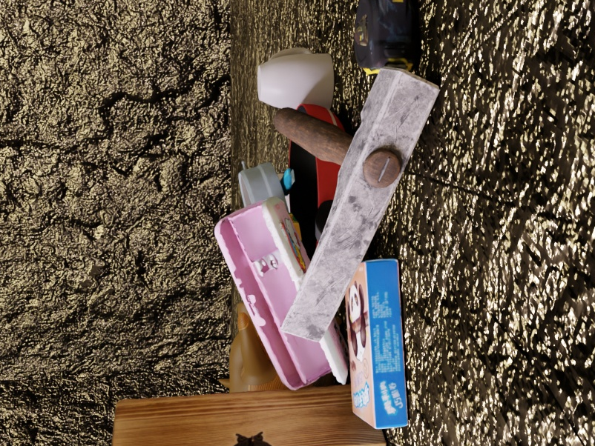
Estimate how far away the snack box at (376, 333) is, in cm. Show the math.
Edge pixels: (371, 259), (381, 429)
Real size ~ 16.1 cm
Size in pixels = sqrt((381 - 371)**2 + (429 - 259)**2) = 170 px
Focal length ~ 680 px
Depth = focal length * real size / size in pixels = 680 * 16.1 / 170 = 64.4 cm
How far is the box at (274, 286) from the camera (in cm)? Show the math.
Edge pixels: (244, 207), (317, 380)
Real size ~ 19.3 cm
Size in pixels = sqrt((317 - 244)**2 + (380 - 207)**2) = 188 px
Depth = focal length * real size / size in pixels = 680 * 19.3 / 188 = 69.8 cm
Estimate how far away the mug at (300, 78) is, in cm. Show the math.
Edge pixels: (256, 78), (334, 78)
Real size ~ 10.0 cm
Size in pixels = 334 - 256 = 78 px
Depth = focal length * real size / size in pixels = 680 * 10.0 / 78 = 87.2 cm
